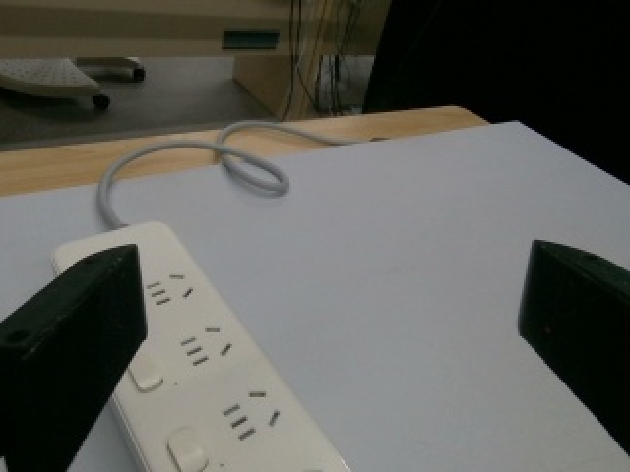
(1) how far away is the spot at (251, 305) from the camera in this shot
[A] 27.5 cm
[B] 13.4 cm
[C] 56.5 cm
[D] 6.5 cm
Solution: [A] 27.5 cm
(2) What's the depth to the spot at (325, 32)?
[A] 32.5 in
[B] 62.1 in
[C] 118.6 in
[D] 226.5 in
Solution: [B] 62.1 in
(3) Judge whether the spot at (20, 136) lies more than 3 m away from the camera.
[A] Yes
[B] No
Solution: [B] No
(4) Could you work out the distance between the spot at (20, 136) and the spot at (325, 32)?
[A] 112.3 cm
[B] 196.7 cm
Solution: [A] 112.3 cm
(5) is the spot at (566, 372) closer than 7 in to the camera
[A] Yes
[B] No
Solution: [A] Yes
